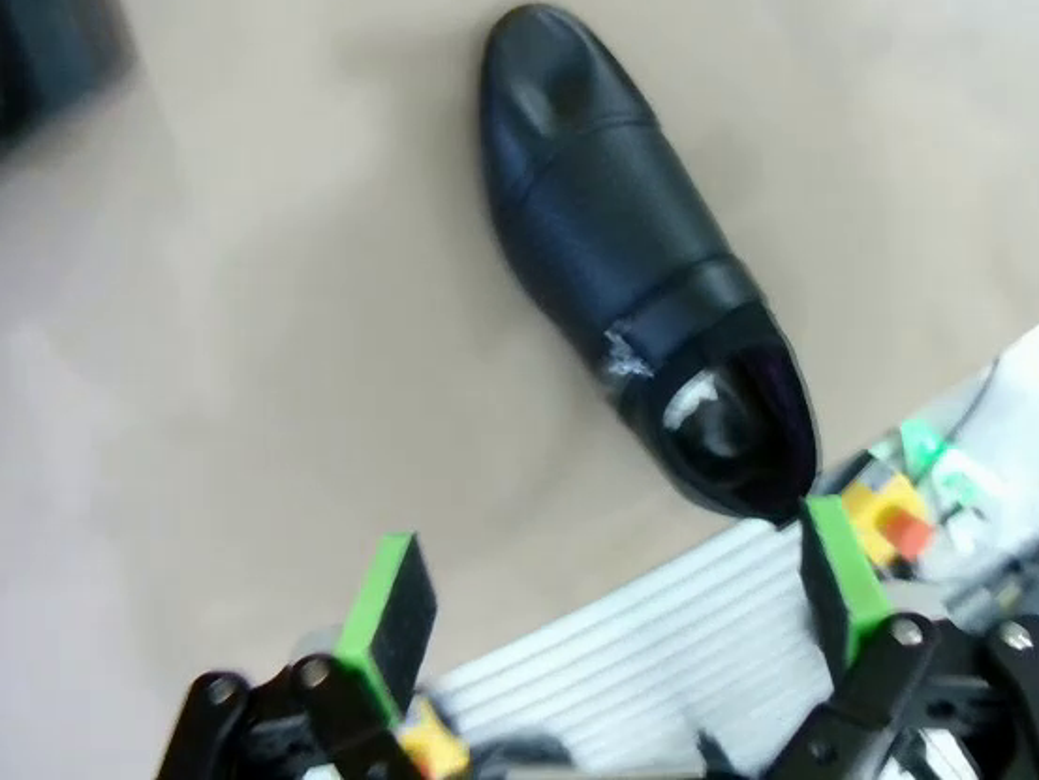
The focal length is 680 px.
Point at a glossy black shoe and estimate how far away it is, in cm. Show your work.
Location: (607, 230)
Edges: (555, 323), (717, 226)
Size in the image = √((717 - 555)² + (323 - 226)²) = 189 px
Real size ≈ 8.4 cm
Distance from the camera = focal length × real size / size in the image = 680 × 8.4 / 189 = 30.2 cm
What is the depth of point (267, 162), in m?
0.280
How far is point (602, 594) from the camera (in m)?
0.407
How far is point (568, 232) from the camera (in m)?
0.283
